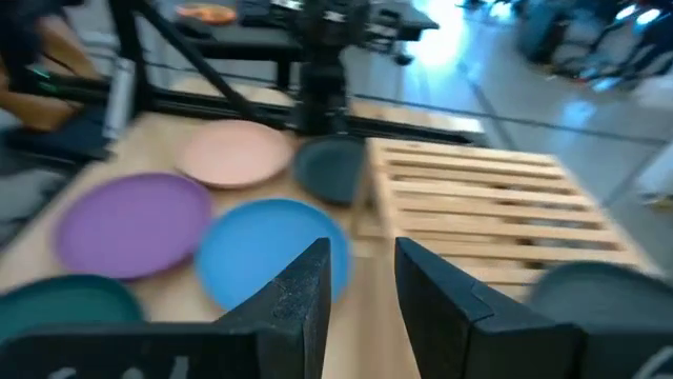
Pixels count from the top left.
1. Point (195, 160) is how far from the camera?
approx. 61.1 cm
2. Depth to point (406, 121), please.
approx. 82.6 cm
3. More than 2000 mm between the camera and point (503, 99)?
yes
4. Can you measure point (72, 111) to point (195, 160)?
approx. 82.2 cm
